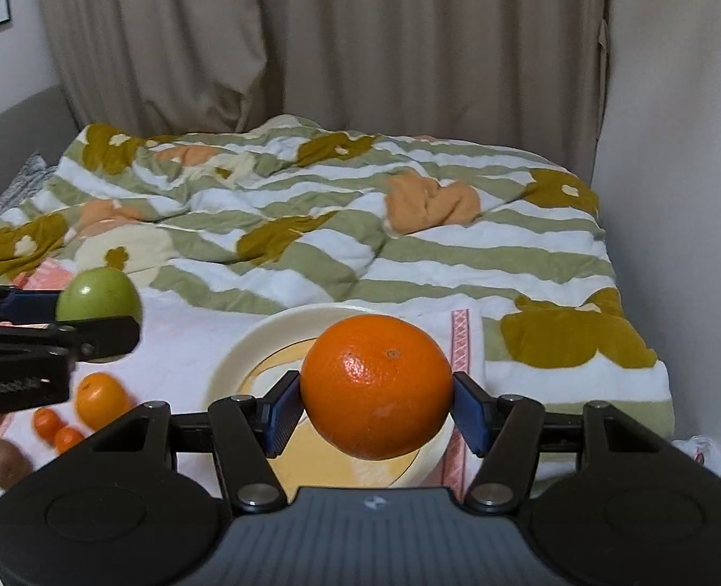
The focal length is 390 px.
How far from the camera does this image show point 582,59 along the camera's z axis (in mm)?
952

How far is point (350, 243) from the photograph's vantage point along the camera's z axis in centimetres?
75.6

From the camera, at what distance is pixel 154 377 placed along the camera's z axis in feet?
1.163

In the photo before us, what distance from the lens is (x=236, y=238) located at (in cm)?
82.0

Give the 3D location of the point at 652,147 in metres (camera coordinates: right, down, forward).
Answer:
(0.689, -0.343, 0.710)

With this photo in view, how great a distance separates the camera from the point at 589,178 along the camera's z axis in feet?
3.712

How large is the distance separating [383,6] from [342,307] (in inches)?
44.97

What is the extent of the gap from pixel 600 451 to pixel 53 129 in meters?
1.949

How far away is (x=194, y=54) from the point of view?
3.774 feet

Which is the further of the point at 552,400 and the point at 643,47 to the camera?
the point at 643,47

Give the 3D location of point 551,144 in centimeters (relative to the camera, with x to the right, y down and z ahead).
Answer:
(67.8, -52.7, 123.3)

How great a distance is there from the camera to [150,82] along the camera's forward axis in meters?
1.202

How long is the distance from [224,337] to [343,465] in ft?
0.613

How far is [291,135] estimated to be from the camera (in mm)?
1190

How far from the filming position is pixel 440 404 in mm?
123

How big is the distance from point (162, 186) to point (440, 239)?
76.6 centimetres

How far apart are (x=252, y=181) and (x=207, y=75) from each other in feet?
1.742

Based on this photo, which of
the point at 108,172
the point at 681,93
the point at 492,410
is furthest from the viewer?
the point at 108,172

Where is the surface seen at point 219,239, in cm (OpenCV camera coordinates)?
(-30.7, -11.6, 82.4)

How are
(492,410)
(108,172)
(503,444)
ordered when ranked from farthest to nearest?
1. (108,172)
2. (492,410)
3. (503,444)

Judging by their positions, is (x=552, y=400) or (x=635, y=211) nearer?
(x=552, y=400)

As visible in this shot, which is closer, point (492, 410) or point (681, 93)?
point (492, 410)

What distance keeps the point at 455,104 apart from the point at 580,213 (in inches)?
25.23
